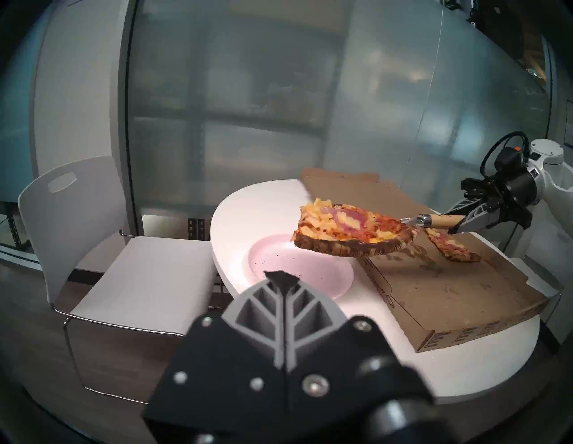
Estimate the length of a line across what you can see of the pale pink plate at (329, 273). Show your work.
True span ≈ 19.1 cm
Edge pixels: (248, 252), (353, 276)
Span in pixels = sqrt((353 - 248)^2 + (276 - 252)^2) = 108 px
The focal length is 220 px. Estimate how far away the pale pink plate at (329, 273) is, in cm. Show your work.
Depth = focal length * true span / span in pixels = 220 * 19.1 / 108 = 38.9 cm
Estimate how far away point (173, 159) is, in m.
0.95
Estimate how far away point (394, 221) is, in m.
0.30
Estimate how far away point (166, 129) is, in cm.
89.3
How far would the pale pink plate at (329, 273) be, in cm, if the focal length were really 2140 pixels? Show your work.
Depth = focal length * true span / span in pixels = 2140 * 19.1 / 108 = 378.5 cm
